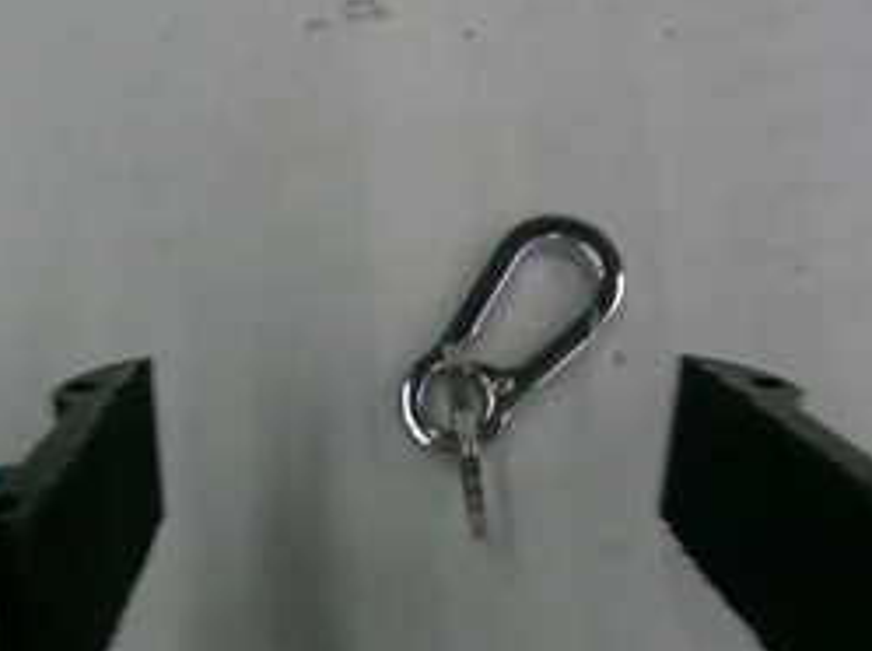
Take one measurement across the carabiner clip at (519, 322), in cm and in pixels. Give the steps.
Physical size: about 4.9 cm
Opposite edges: (419, 443), (596, 231)
Size in the image = sqrt((596 - 419)^2 + (443 - 231)^2) = 276 px
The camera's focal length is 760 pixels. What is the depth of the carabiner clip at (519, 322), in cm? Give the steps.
Distance = focal length * physical size / size in the image = 760 * 4.9 / 276 = 13.5 cm
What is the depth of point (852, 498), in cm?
6.6
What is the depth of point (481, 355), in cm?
13.3
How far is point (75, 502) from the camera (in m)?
0.075
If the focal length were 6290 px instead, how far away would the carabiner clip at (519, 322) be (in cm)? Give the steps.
Distance = focal length * physical size / size in the image = 6290 * 4.9 / 276 = 111.7 cm
